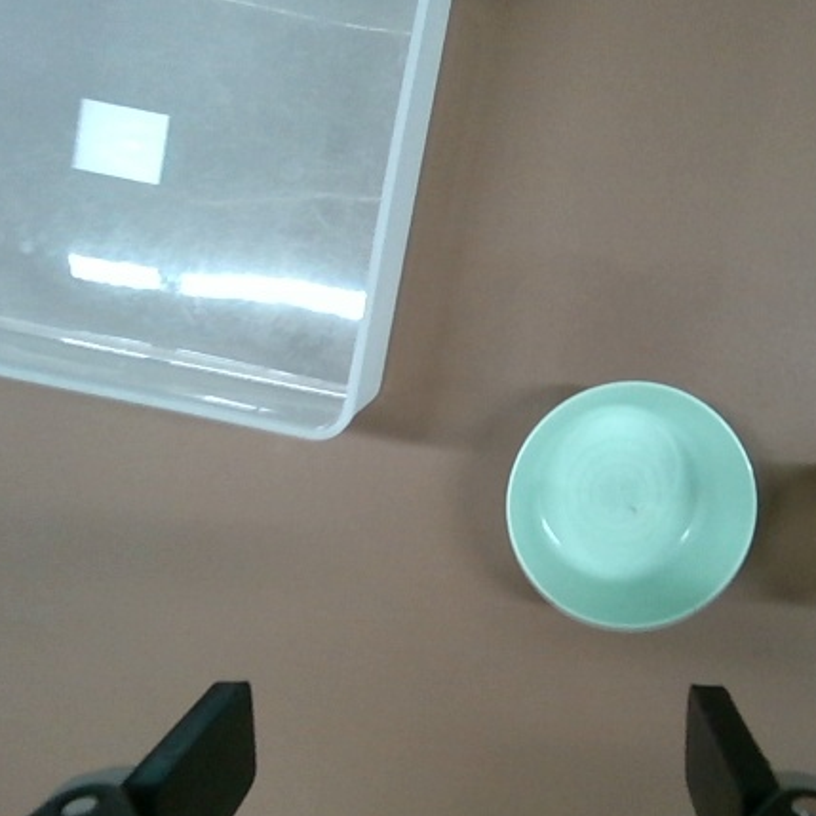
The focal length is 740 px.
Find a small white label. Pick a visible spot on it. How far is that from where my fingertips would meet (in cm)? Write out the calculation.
Where the fingertips would meet: pixel (469, 728), depth ~ 16.4 cm
Small white label: pixel (122, 141), depth ~ 37.6 cm
Ahead = object depth - fingertip depth = 37.6 - 16.4 = 21.2 cm
Right of the fingertips ~ -19.2 cm
Down from the fingertips ~ -22.1 cm
Total distance = sqrt(ahead**2 + right**2 + down**2) = sqrt(21.2**2 + (-19.2)**2 + (-22.1)**2) = 36.1 cm
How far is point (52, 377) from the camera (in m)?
0.29
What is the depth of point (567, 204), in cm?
38.0
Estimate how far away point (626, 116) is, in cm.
37.5
